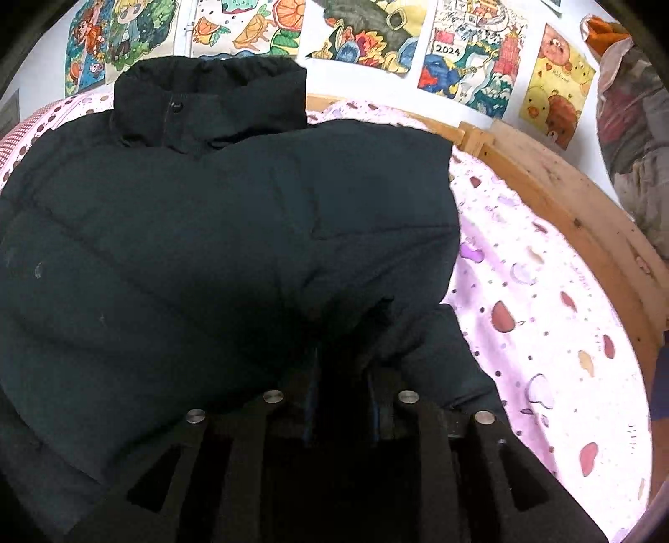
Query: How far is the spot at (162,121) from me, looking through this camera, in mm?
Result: It's about 191 mm away.
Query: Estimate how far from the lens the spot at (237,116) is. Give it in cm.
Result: I'd estimate 20.6 cm.
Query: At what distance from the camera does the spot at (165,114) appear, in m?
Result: I'd estimate 0.189 m.
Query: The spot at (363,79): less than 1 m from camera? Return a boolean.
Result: True
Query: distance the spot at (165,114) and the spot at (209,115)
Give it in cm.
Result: Roughly 5.6 cm in a straight line.
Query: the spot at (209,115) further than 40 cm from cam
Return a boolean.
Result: False
